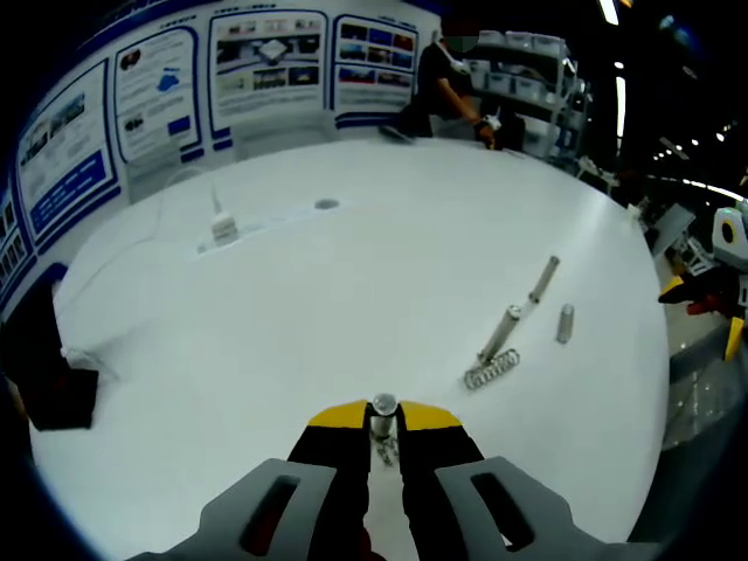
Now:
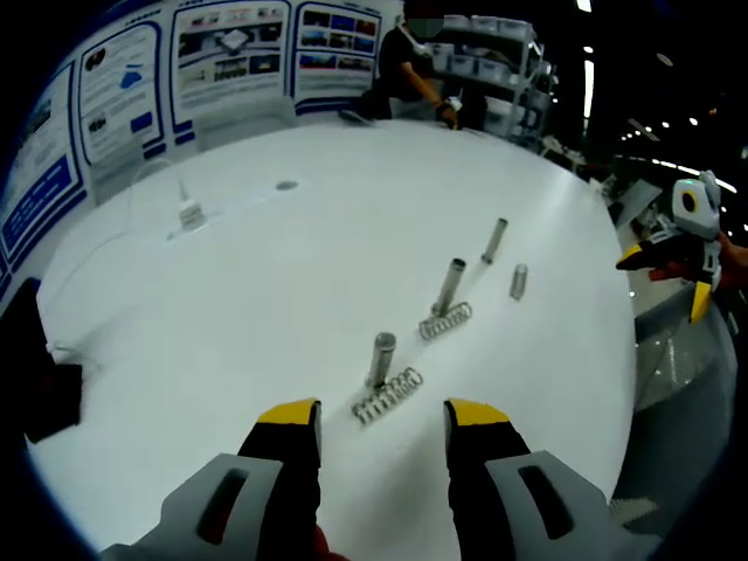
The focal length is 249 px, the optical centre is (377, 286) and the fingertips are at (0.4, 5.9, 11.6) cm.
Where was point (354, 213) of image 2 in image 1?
[397, 238]
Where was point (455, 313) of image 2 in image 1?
[502, 361]
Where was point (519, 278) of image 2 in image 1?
[566, 320]
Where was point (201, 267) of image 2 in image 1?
[232, 286]
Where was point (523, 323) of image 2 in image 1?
[566, 368]
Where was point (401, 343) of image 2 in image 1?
[444, 391]
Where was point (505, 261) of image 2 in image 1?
[551, 300]
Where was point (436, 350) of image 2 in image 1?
[479, 398]
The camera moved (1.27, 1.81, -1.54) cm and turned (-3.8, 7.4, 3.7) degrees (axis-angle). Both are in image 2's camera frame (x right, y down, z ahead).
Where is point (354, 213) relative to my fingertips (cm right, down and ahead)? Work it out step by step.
Same point in image 1: (397, 238)
Lens distortion: small
With the camera's turn undone = (397, 238) rotated by (3.8, -7.4, -3.7) degrees = (361, 221)
Parallax in y = 221 − 213 = 8 px, too small to triangulate
Depth by eye ≈ 32.9 cm
Right of the camera ≈ -3.2 cm
Down from the camera ≈ -10.0 cm
Offset = (right, down, depth) − fingertips = (-3.2, -10.0, 32.9) − (0.4, 5.9, 11.6) = (-3.6, -15.9, 21.3) cm
Between the fingers? no
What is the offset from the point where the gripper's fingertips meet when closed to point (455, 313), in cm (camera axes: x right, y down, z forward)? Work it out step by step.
Same point in image 1: (502, 361)
Lens distortion: too large to triangulate
Depth by eye ≈ 21.2 cm
Right of the camera ≈ 6.8 cm
Down from the camera ≈ 2.4 cm
Offset = (right, down, depth) − fingertips = (6.8, 2.4, 21.2) − (0.4, 5.9, 11.6) = (6.4, -3.5, 9.6) cm
Between the fingers? no
